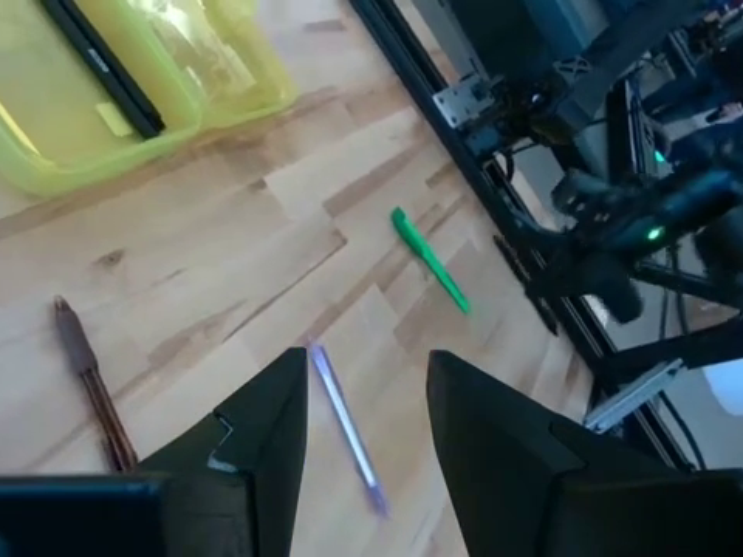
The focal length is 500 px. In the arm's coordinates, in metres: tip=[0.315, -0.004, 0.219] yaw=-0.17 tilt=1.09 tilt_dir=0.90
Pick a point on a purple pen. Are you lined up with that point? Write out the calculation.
Purple pen: at (355, 433)
Where the gripper would land if lowered vertically: (51, 487)
Gap right in the picture ~ 0.196 m
Gap up in the picture ~ 0.058 m
Picture right, in the arm's axes = (cos(yaw), sin(yaw)) = (cos(-0.17), sin(-0.17)) = (0.986, -0.169)
Picture up, in the arm's axes = (-sin(yaw), cos(yaw)) = (0.169, 0.986)
Move = gap right * picture right + gap up * picture up = 0.196 * (0.986, -0.169) + 0.058 * (0.169, 0.986) = (0.203, 0.024) m
Target = tip + move = (0.315, -0.004) + (0.203, 0.024) = (0.518, 0.020) m
Distance to move = sqrt(0.203**2 + 0.024**2) = 0.204 m
Lined up (within 0.02 m)? 0.204 >= 0.02, so no
